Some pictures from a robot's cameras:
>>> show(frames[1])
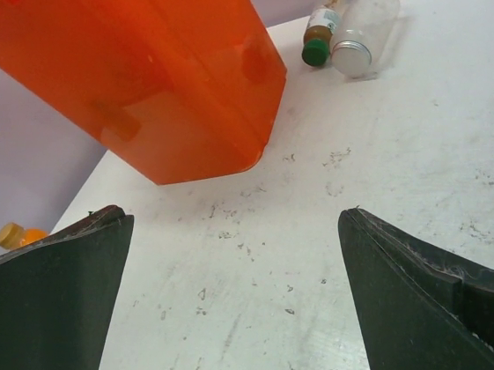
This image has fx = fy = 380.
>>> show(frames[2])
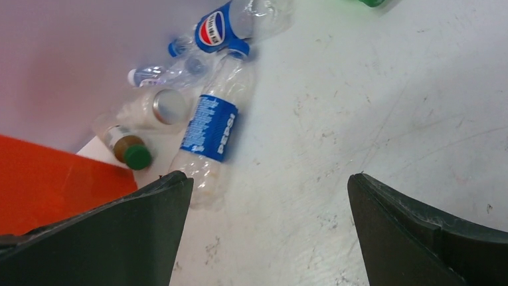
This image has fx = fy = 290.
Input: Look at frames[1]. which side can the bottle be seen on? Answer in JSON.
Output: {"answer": "right"}
